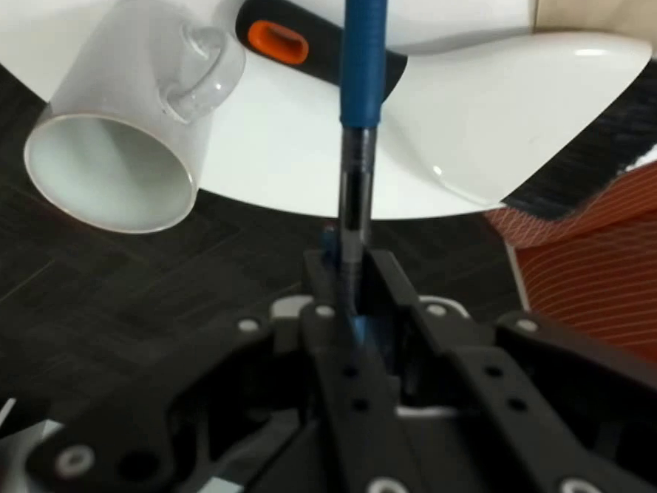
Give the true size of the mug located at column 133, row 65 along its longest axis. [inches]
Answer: 5.5 inches
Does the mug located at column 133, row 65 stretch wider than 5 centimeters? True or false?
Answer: True
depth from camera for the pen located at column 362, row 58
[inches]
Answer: 5.4 inches
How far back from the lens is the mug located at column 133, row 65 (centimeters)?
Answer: 28.0 centimeters
